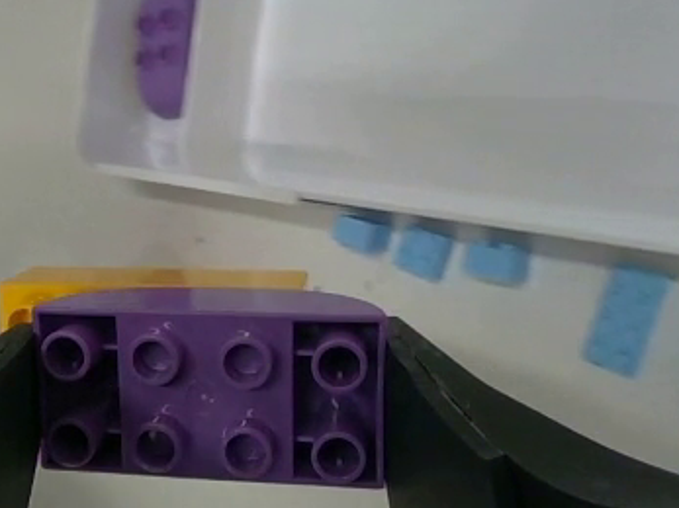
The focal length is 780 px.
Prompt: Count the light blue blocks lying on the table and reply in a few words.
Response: Four light blue blocks

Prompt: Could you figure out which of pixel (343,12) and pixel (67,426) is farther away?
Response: pixel (343,12)

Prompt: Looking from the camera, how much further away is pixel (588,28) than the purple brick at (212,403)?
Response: 0.114 metres

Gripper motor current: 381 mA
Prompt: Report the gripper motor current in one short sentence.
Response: The gripper motor current is 381 mA.

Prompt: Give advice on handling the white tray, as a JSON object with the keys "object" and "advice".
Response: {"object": "white tray", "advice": "Keep it level when moving it so that nothing inside slides or spills out."}

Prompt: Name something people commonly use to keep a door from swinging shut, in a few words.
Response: A doorstop

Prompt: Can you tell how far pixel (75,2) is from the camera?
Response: 0.409 metres

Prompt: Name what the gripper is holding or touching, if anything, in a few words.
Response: A purple toy brick

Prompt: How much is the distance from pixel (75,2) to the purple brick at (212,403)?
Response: 0.346 metres

